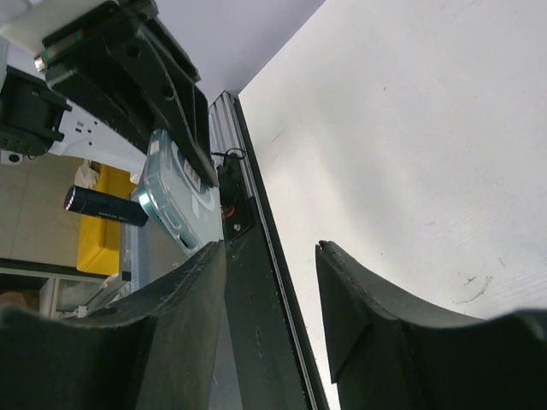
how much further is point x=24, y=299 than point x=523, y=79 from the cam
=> The gap is 204.7 cm.
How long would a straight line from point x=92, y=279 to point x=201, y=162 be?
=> My estimate is 274.1 cm.
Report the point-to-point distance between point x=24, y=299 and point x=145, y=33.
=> I get 294.7 cm.
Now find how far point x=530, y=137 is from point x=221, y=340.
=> Approximately 54.5 cm.
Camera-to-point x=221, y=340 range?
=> It's 59.9 cm away.
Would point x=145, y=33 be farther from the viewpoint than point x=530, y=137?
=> no
